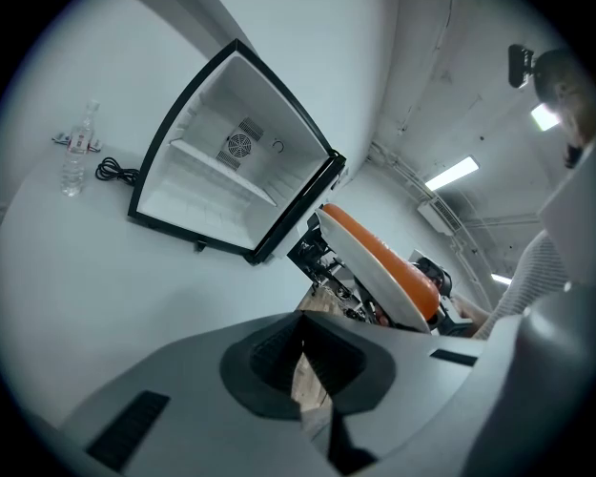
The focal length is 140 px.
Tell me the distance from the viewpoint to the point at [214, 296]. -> 0.307 meters
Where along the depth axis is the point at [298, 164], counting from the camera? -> 0.483 meters
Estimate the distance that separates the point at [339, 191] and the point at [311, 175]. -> 3.418 meters
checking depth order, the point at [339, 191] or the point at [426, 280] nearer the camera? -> the point at [426, 280]
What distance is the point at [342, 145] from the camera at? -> 1.835 meters
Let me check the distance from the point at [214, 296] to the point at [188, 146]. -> 0.420 meters
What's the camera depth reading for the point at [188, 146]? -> 0.313 meters
